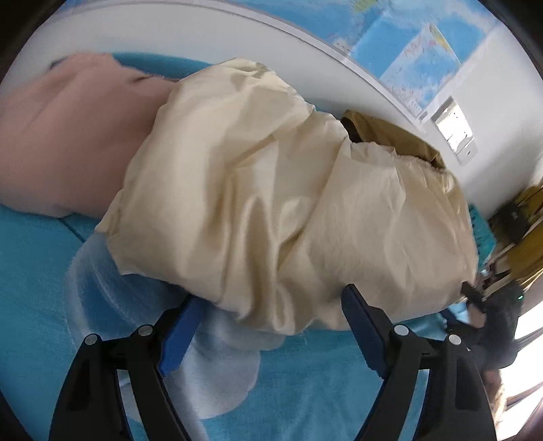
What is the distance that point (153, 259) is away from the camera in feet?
0.237

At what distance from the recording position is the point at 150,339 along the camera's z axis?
0.061m

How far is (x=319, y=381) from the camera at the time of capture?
0.341 ft

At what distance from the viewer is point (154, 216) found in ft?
0.229

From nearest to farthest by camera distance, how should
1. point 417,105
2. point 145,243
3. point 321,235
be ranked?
point 145,243 < point 321,235 < point 417,105

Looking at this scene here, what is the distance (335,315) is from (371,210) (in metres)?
0.066

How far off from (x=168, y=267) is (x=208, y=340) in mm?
48

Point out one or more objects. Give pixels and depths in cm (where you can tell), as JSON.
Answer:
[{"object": "pink cloth", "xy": [68, 146]}, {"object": "brown garment", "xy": [390, 136], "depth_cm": 26.5}, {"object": "cream garment", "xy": [272, 210]}, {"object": "blue blanket", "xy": [34, 305]}]

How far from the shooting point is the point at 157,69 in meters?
0.190

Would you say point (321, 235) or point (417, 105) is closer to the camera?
point (321, 235)

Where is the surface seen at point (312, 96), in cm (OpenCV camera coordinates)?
(6.3, -20.8, 26.7)

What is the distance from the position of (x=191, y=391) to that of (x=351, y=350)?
0.353 feet

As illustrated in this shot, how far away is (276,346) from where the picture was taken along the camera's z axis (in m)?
0.107

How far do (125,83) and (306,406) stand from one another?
240mm

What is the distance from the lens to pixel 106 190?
0.281 feet

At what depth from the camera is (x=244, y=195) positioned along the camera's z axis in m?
0.091

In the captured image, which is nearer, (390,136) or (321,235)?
(321,235)

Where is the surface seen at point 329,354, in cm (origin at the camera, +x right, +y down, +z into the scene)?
(3.8, 8.0, 11.7)
